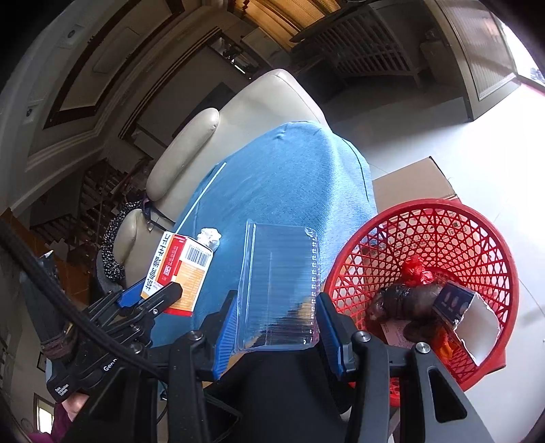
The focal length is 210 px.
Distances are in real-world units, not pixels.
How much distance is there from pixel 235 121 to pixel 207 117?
0.419 ft

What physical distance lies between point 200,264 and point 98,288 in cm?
145.6

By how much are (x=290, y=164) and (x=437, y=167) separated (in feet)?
1.10

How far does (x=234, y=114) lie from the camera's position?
2.571 feet

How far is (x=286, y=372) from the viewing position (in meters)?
0.24

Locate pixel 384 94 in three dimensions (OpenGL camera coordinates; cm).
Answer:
(100.4, 134.0, -139.7)

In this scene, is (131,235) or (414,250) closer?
(414,250)

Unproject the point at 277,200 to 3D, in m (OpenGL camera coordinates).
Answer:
(0.002, 0.070, -0.368)

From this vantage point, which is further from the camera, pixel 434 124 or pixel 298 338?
pixel 434 124

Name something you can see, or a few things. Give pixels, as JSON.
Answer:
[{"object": "red plastic basket", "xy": [477, 245]}, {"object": "clear plastic tray", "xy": [279, 289]}]

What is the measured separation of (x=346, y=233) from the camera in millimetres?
274

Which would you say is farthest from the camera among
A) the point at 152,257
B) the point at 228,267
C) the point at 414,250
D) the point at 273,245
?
the point at 152,257

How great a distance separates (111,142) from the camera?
3.46m

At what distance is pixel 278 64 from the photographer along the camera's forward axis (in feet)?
10.62

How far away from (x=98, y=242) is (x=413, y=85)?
14.454ft

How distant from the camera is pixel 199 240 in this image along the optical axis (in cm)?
41.7

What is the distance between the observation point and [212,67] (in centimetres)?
329.4

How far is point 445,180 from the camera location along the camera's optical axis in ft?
1.05
